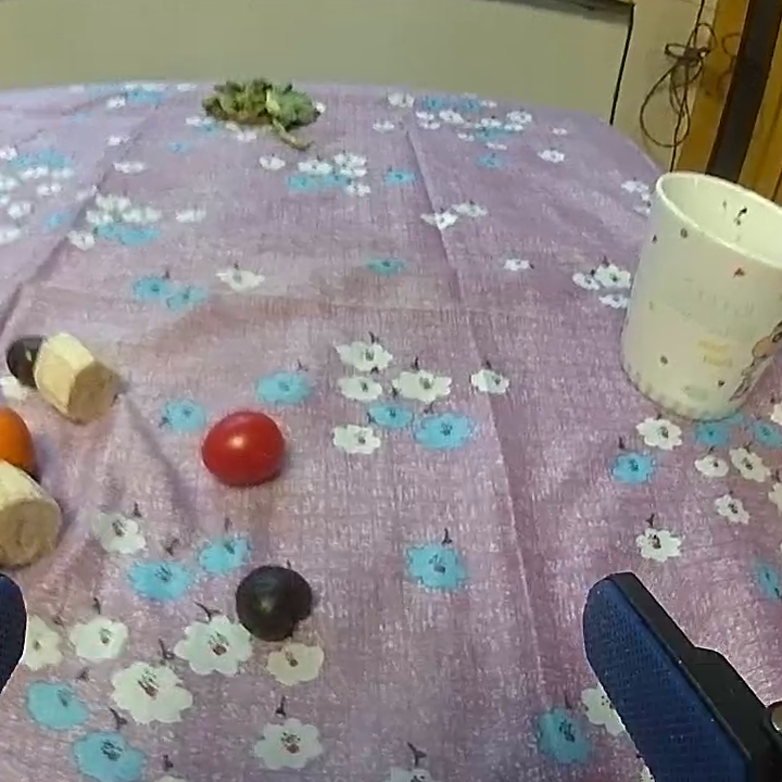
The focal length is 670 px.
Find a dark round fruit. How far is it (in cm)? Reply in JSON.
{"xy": [272, 600], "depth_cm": 21.0}
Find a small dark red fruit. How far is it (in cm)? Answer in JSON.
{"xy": [241, 448], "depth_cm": 25.7}
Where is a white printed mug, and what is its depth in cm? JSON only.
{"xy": [736, 277], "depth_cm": 24.7}
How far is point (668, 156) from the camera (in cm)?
131.5
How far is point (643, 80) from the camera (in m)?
1.23
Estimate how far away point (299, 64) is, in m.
1.23
